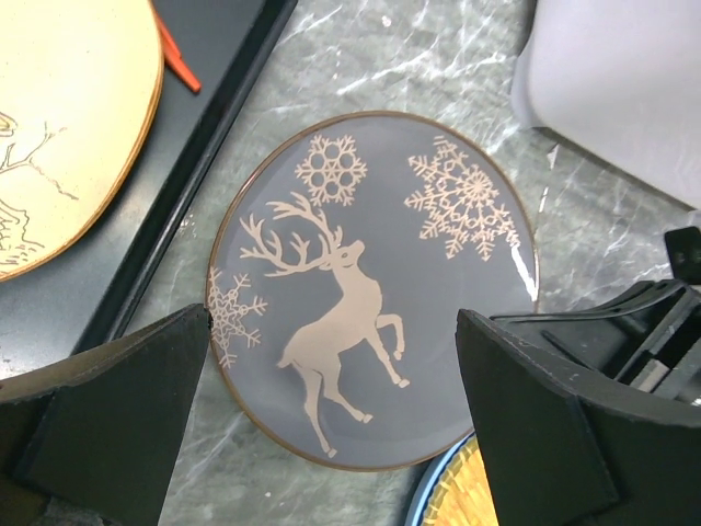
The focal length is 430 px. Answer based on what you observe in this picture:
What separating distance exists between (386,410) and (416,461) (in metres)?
0.044

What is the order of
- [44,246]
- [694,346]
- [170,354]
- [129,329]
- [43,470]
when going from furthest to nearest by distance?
[694,346] > [129,329] > [44,246] > [170,354] > [43,470]

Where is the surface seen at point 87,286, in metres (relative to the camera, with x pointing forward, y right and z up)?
(0.212, -0.131, -0.010)

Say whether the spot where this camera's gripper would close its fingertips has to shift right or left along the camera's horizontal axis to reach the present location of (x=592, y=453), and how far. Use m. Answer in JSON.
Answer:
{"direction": "right", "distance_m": 0.044}

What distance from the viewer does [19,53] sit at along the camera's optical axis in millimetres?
194

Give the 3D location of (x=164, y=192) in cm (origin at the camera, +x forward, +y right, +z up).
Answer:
(22.7, -9.8, 3.9)

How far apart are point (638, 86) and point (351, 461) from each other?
0.921 ft

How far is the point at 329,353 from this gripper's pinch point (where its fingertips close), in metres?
0.110

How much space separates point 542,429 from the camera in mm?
83

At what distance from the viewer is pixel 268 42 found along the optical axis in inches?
9.96

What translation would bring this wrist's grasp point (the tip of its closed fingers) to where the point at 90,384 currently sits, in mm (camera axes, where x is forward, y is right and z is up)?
(-68, -44, -5)

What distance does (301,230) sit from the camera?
0.814 ft

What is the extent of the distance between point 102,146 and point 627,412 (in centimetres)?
22.2

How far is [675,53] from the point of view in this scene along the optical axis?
22.2 centimetres

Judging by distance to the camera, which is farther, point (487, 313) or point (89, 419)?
point (487, 313)

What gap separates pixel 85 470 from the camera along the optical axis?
0.081m

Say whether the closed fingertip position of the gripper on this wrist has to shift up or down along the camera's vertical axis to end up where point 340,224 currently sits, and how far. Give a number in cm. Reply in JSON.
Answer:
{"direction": "up", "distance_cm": 4.3}

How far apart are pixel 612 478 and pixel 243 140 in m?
0.235

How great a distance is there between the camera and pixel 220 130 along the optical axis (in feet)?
0.780

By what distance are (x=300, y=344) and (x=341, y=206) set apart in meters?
0.085

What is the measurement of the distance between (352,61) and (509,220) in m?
0.155

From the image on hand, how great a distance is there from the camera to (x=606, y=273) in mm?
386

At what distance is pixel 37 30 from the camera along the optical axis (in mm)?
196

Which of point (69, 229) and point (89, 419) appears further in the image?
point (69, 229)

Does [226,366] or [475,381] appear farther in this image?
[226,366]

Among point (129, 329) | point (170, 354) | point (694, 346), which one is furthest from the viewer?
point (694, 346)

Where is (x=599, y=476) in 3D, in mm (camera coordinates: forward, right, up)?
(64, 38, -32)
